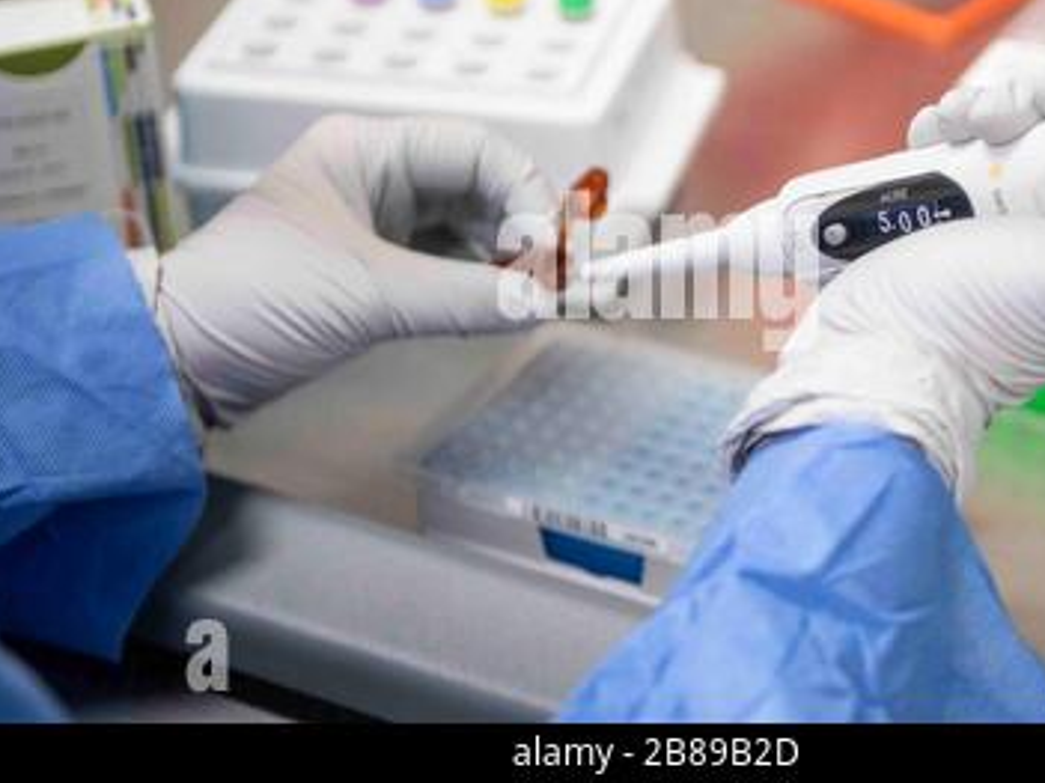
<question>Give me the depth of the surface at <138, 480>. Answer in m. No need to be exact.</question>
<answer>1.01</answer>
<question>Where along the depth axis is the orange plastic rack at pixel <894, 10>, counting from the camera (m)? No need to be exact.</question>
<answer>1.36</answer>
<question>Is distance camera to the white equipment panel at pixel <451, 61> smaller than 3 m?</question>
<answer>Yes.</answer>
<question>Is the surface at <424, 171> in excess of 0.6 m from the lens?</question>
<answer>Yes.</answer>
<question>From this vantage point, how far off is the blue lab gown sleeve at pixel <832, 602> (m)? No need to be exact.</question>
<answer>0.87</answer>
<question>Give the 3D distance separating the surface at <998, 296> and the blue lab gown sleeve at pixel <832, 602>. Answer in m. No need to be exact.</question>
<answer>0.12</answer>
